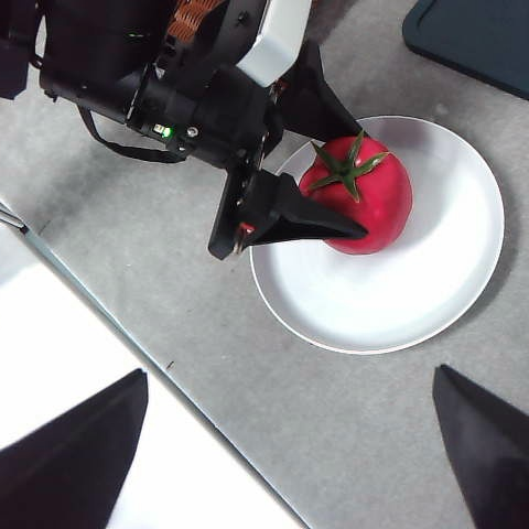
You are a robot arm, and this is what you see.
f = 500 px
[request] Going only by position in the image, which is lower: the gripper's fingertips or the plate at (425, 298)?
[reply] the gripper's fingertips
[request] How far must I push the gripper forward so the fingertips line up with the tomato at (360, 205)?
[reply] 205 mm
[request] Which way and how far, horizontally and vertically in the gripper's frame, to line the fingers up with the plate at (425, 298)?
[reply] right: 93 mm, then down: 75 mm
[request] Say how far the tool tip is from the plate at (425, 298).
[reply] 240 mm
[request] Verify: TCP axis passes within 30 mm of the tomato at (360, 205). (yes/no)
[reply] no
